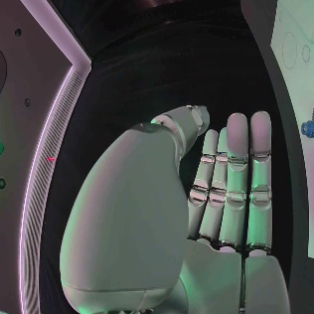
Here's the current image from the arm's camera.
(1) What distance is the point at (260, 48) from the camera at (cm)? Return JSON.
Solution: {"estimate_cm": 29.7}
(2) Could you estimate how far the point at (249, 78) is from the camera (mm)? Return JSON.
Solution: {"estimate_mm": 583}
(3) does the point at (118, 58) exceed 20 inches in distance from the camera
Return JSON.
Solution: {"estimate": true}
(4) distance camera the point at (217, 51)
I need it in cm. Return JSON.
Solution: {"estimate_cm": 71.4}
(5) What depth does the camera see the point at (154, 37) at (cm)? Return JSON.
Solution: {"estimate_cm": 101.9}
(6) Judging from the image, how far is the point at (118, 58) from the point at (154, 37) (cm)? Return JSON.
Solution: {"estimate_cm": 39.9}
